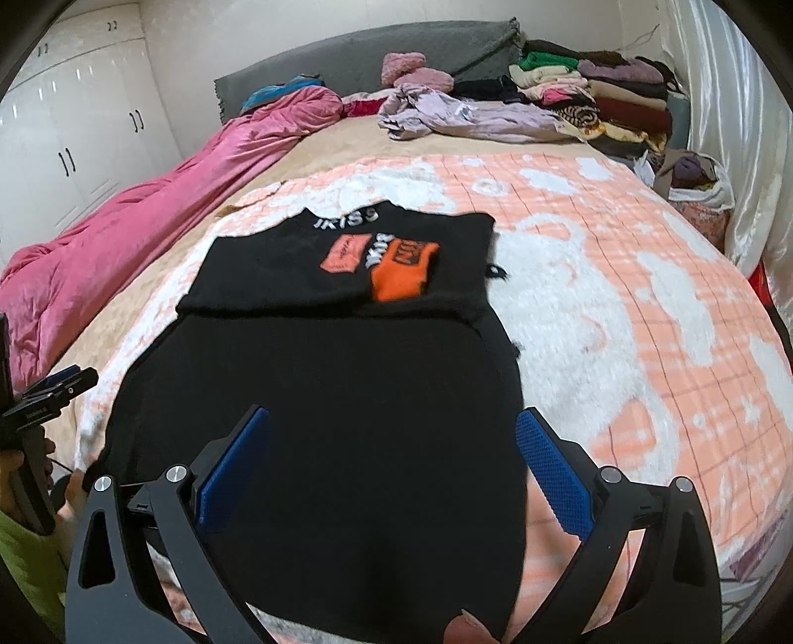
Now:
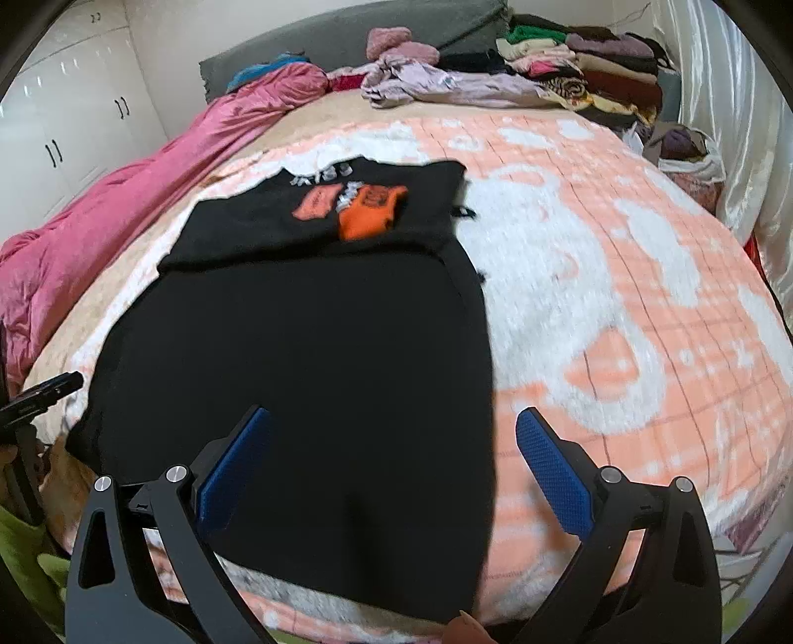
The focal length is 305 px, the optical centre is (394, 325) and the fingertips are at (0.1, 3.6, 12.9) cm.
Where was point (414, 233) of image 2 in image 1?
[450, 300]
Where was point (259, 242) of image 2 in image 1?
[288, 297]
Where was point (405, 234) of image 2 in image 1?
[441, 301]
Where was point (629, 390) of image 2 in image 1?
[646, 459]
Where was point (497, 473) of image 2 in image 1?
[528, 539]
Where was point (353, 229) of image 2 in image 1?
[385, 290]
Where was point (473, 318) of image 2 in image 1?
[510, 397]
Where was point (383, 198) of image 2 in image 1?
[415, 255]
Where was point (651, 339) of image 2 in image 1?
[669, 406]
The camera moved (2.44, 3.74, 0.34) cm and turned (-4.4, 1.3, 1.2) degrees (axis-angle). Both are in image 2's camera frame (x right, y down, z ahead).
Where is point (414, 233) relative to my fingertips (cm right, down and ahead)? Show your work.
Same point in image 1: (450, 300)
Lens distortion: too large to triangulate
Depth ~ 25.7 cm
Right of the camera ~ 1.7 cm
Down from the camera ~ -8.0 cm
From the fingertips = (right, down, depth) - fingertips = (1.7, -8.0, 25.7) - (0.1, 3.6, 12.9) = (1.6, -11.6, 12.8) cm
Between the fingers? no
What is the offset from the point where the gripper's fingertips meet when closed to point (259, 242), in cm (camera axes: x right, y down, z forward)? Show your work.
Same point in image 1: (288, 297)
Lens distortion: too large to triangulate
Depth ~ 28.8 cm
Right of the camera ~ -14.0 cm
Down from the camera ~ -8.6 cm
From the fingertips = (right, down, depth) - fingertips = (-14.0, -8.6, 28.8) - (0.1, 3.6, 12.9) = (-14.1, -12.2, 15.9) cm
Between the fingers? no
